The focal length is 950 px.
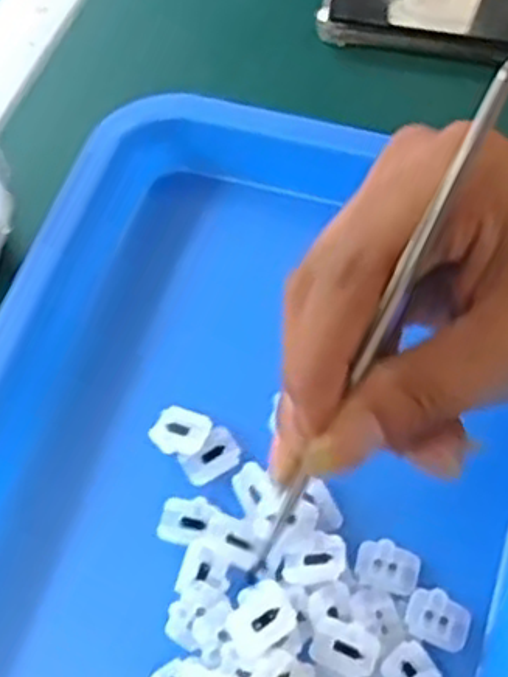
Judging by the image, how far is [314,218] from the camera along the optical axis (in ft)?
1.33

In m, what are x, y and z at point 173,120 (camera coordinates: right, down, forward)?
(-0.034, -0.092, 0.395)

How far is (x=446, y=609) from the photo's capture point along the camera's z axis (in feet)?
1.06

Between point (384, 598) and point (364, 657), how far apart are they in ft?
0.08

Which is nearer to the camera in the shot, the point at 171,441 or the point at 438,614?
the point at 438,614

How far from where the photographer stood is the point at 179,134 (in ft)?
1.31

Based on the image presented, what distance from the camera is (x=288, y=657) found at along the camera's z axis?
308 millimetres

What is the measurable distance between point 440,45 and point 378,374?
25.9cm

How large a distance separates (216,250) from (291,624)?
17.6 cm

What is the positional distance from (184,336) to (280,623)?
157 mm

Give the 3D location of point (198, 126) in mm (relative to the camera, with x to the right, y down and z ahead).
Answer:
(-23, -89, 395)

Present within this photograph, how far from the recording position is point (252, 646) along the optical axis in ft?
1.02

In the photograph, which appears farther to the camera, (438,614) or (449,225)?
(438,614)

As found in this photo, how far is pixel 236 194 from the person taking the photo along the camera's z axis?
0.41m

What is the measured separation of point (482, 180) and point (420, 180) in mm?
14

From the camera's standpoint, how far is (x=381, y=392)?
0.21 m

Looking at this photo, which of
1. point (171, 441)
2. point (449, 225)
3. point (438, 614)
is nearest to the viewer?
point (449, 225)

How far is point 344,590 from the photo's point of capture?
1.055 ft

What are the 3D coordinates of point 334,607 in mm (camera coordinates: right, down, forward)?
(27, 89, 320)

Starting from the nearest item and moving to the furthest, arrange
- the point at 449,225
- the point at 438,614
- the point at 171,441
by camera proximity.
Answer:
the point at 449,225, the point at 438,614, the point at 171,441

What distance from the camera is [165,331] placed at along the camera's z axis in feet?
1.42

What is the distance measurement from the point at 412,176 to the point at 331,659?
0.563ft
